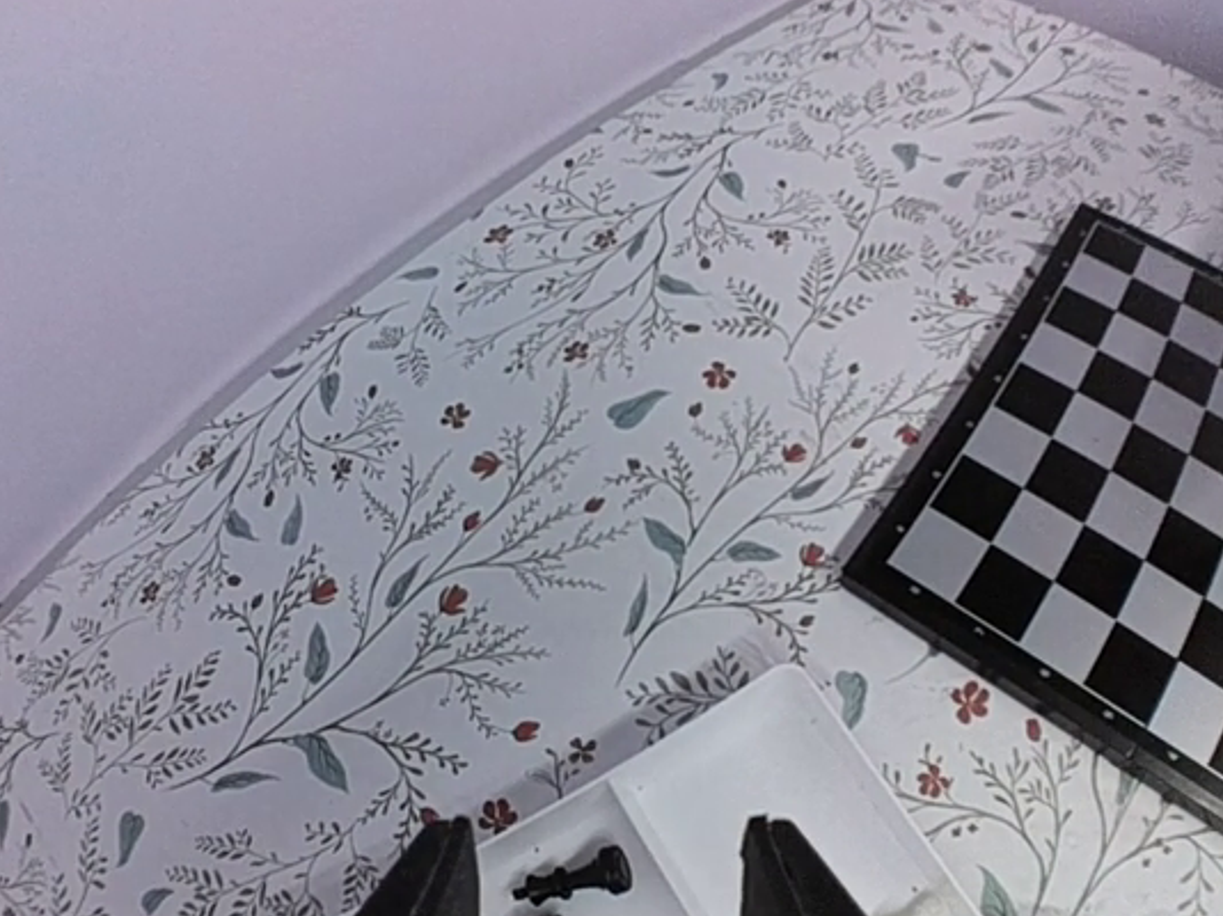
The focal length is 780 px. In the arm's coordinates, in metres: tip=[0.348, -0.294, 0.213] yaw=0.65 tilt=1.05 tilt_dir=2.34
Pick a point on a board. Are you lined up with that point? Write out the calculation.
Board: pixel (1114, 527)
Going straight down, the gripper lands at: (723, 894)
Gap right in the picture ≈ 0.180 m
Gap up in the picture ≈ 0.124 m
Picture right, in the arm's axes = (cos(yaw), sin(yaw)) = (cos(0.65), sin(0.65)) = (0.796, 0.605)
Picture up, in the arm's axes = (-sin(yaw), cos(yaw)) = (-0.605, 0.796)
Move = gap right × picture right + gap up × picture up = 0.180 × (0.796, 0.605) + 0.124 × (-0.605, 0.796) = (0.068, 0.208) m
Target = tip + move = (0.348, -0.294) + (0.068, 0.208) = (0.416, -0.086) m
Distance to move = √(0.068² + 0.208²) = 0.219 m
Lined up (within 0.02 m)? 0.219 ≥ 0.02, so no
